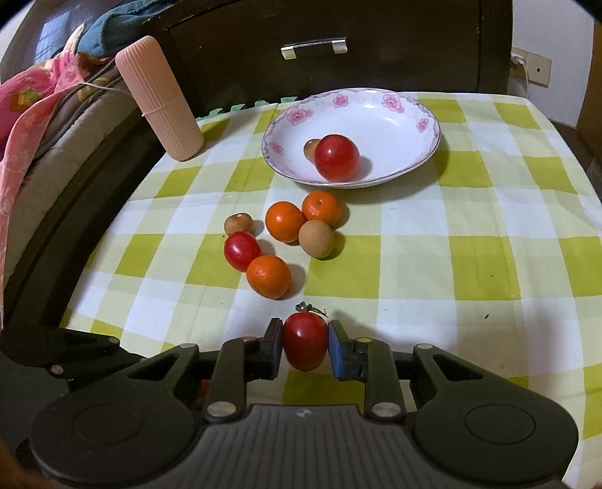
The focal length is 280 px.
Between the plate located at (414, 113) and the surface at (251, 476), the one that comes first in depth is the surface at (251, 476).
Comparing the surface at (139, 381) and the metal handle located at (314, 47), the smaller distance from the camera belongs to the surface at (139, 381).
In this image, the depth of the surface at (391, 252) is roughly 20.8 centimeters.
